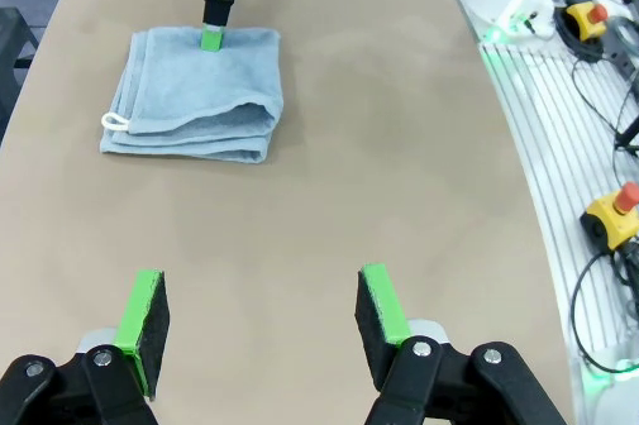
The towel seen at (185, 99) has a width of 0.19 m.
